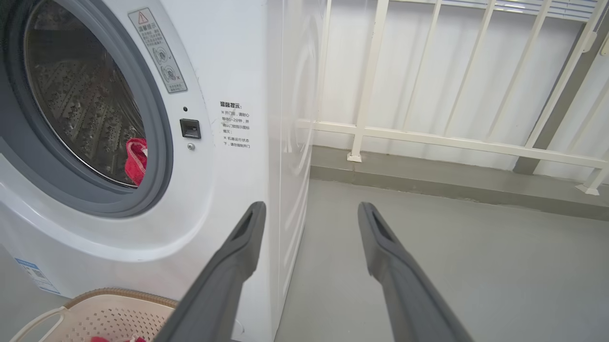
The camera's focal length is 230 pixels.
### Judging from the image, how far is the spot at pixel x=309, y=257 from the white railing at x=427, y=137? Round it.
88 cm

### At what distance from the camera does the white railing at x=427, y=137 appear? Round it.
117 cm

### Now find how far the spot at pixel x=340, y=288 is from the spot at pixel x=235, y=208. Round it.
49 cm

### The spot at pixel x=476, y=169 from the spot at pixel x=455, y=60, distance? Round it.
60 cm

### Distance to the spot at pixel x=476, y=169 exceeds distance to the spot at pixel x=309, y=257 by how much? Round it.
51 cm

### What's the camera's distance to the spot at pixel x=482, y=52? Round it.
102 cm

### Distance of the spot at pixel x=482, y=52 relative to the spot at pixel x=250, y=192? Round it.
132 cm

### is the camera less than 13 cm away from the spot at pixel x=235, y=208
nope

